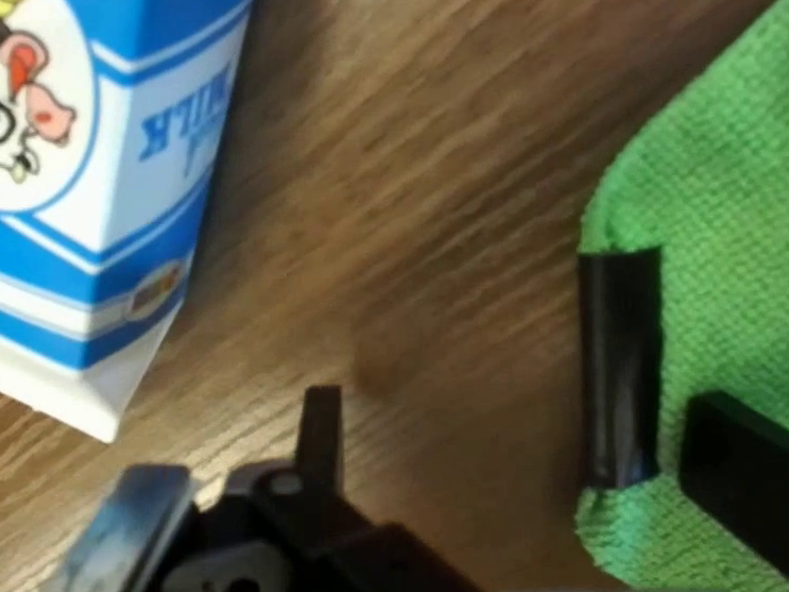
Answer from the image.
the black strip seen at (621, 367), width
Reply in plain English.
The true width of the black strip seen at (621, 367) is 1.4 cm.
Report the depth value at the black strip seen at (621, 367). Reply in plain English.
Looking through the camera, the black strip seen at (621, 367) is about 14.6 cm away.
